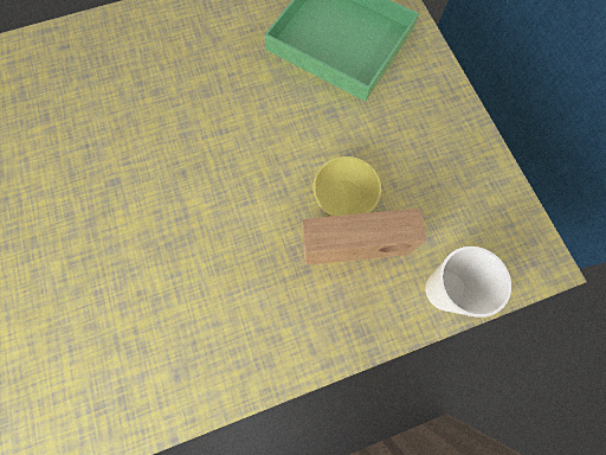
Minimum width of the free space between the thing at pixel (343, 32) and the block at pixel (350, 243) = 8.1 in
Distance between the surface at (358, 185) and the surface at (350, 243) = 5.0 in
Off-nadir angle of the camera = 17°
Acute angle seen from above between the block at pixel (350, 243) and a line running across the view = 6°
